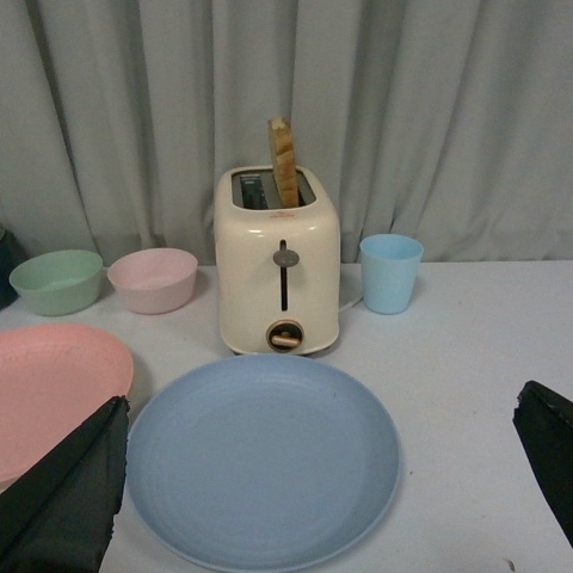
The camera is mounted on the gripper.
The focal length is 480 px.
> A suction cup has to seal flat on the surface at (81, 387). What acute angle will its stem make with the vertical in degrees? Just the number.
1
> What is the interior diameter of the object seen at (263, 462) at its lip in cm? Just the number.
21
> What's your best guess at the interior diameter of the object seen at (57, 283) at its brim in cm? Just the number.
11
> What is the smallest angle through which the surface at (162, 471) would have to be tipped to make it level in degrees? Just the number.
14
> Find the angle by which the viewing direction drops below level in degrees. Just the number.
30
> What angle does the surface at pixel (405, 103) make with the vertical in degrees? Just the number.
1
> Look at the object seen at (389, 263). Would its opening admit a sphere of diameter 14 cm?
no
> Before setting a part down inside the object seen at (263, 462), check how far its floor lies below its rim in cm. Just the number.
2
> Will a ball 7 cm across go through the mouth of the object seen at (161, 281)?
yes
